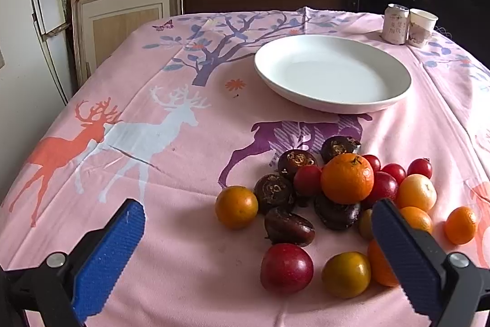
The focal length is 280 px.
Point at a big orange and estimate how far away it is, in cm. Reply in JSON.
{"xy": [347, 177], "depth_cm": 21.4}
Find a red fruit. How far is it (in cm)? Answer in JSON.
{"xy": [287, 266], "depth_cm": 17.4}
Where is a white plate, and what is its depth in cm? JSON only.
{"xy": [322, 72], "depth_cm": 46.4}
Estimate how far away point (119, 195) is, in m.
0.262
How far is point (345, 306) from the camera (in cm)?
17.1
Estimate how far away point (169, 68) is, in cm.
49.5
